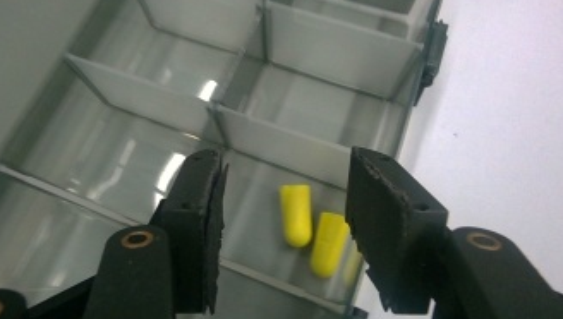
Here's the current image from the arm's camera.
Q: Of point x=170, y=36 and point x=193, y=126, which one is farther from the camera?
A: point x=170, y=36
Q: Of point x=539, y=6 and point x=261, y=258, which one is farther from the camera?
A: point x=539, y=6
Q: Of point x=193, y=81 and point x=381, y=211, which one is farther from the camera?
A: point x=193, y=81
Q: is point x=141, y=19 further away than 30 cm from cam
A: no
Q: Estimate the real-world distance between point x=539, y=6 and point x=141, y=19. A rough figure will do.
A: 21 cm
Q: How long would a straight line from point x=193, y=81 to point x=170, y=36 be? A rough figure will do.
A: 3 cm
